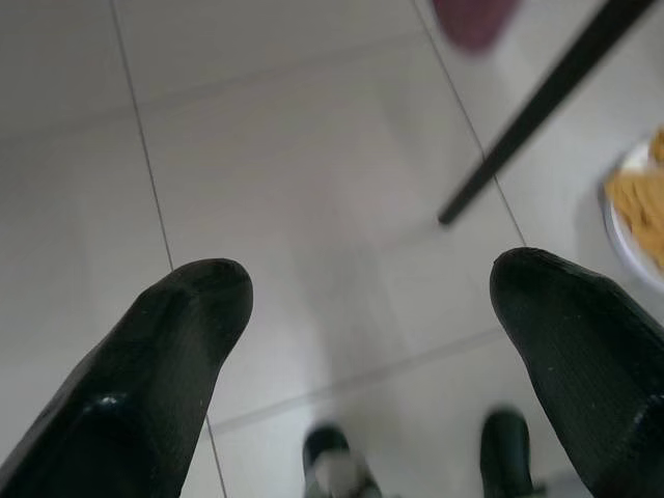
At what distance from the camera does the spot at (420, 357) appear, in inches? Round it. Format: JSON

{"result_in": 25}

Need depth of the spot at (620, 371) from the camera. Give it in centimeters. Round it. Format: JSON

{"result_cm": 6}

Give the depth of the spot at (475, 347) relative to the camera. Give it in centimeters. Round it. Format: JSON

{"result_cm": 63}

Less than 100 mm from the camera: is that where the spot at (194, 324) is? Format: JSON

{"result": true}

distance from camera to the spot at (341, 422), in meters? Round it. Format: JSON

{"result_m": 0.60}

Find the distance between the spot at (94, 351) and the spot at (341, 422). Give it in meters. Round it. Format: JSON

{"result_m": 0.58}

